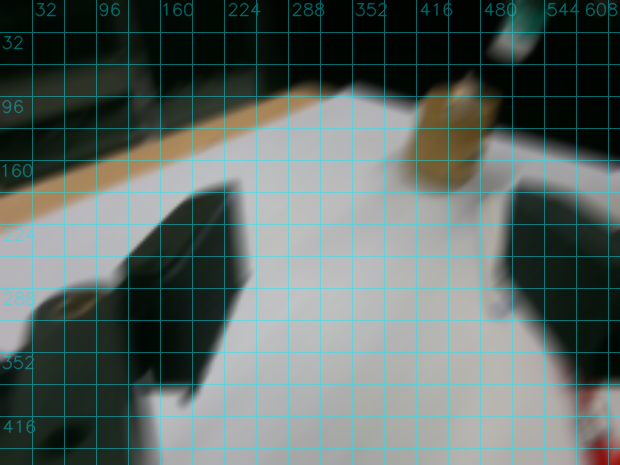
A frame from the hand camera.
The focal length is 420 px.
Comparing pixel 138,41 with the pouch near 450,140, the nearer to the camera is the pouch near 450,140.
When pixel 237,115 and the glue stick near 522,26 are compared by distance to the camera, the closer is the glue stick near 522,26.
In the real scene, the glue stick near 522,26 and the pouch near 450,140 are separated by 5.0 inches, point to point.
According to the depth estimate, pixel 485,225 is 14.2 inches from the camera.
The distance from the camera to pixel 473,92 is 14.1 inches.
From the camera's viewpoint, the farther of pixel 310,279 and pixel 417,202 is pixel 417,202.
